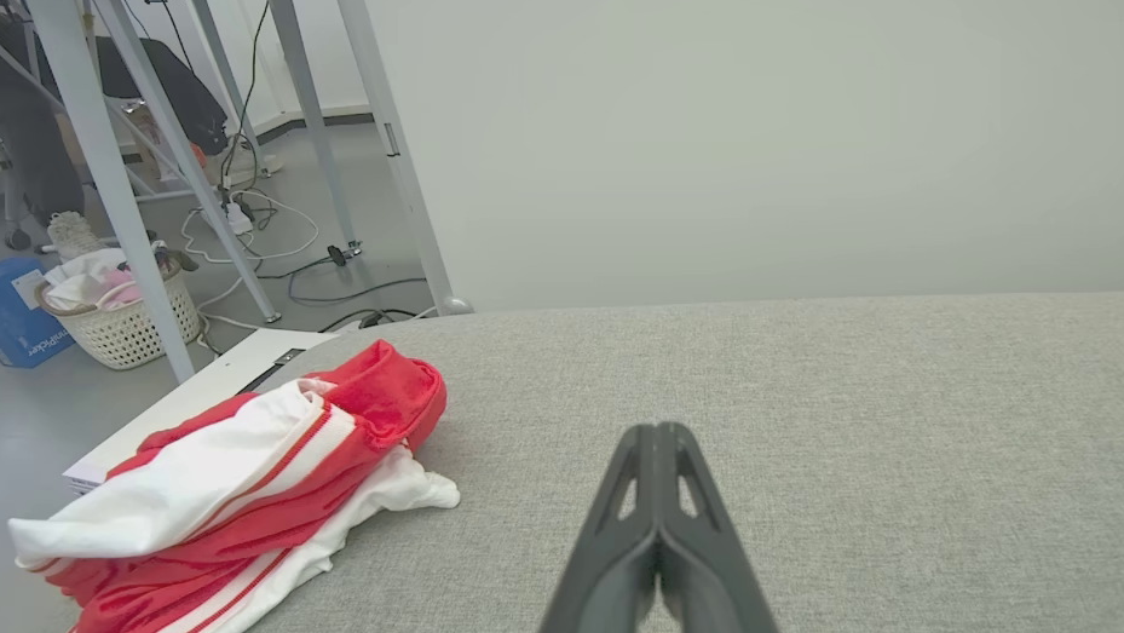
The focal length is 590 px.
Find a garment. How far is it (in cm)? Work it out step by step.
Position in the image: (217, 521)
Edge pixels: (81, 612), (444, 394)
Size in pixels = √((444 - 81)² + (612 - 394)²) = 423 px
True size ≈ 17.7 cm
Distance = focal length · true size / size in pixels = 590 · 17.7 / 423 = 24.7 cm
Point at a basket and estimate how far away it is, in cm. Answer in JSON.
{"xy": [115, 333], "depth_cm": 111.1}
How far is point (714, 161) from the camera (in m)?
0.60
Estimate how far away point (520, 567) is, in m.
0.27
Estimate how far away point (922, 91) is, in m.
0.53
